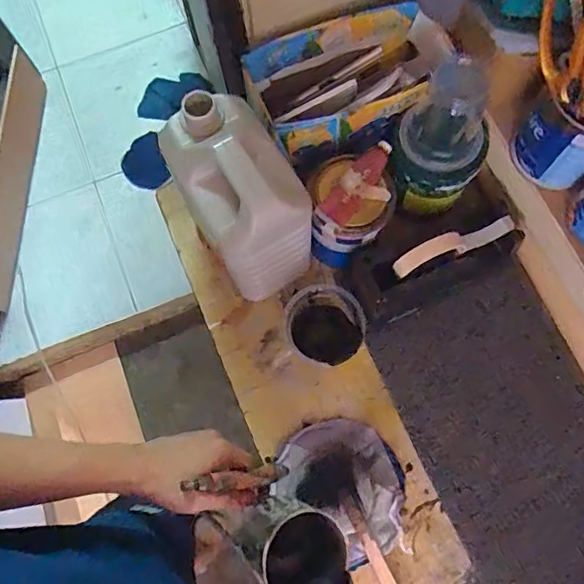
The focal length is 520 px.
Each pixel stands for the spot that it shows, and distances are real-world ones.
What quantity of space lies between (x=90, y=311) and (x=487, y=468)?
1.091 meters

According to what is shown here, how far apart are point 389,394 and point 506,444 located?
0.149 metres

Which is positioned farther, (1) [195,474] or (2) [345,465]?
(2) [345,465]

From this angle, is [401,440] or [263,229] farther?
[401,440]

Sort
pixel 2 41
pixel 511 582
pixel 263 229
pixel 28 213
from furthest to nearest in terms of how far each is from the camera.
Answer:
pixel 28 213 → pixel 2 41 → pixel 511 582 → pixel 263 229

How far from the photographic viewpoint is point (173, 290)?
1414 millimetres

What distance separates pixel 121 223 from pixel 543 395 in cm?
118.0

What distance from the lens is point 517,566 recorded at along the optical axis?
601 mm

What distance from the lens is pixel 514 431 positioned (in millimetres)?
632

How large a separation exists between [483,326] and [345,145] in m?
0.287

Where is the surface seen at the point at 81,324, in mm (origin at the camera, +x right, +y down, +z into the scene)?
(-553, 86, 1382)

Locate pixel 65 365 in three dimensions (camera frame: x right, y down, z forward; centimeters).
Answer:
(-58.0, 18.8, 135.0)

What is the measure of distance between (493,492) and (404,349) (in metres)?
0.194

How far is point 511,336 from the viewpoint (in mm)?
655

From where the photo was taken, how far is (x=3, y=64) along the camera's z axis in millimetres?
1288

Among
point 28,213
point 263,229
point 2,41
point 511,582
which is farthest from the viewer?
point 28,213

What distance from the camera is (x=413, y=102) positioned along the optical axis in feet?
1.990

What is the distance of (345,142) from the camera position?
2.132 ft

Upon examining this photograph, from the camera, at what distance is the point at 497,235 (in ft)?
2.033

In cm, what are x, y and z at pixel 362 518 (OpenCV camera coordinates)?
(8.2, 26.4, 61.2)

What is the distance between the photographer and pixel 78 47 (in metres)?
1.532

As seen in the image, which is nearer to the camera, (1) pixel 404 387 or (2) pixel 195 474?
(2) pixel 195 474

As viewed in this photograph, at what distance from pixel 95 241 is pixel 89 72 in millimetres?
508
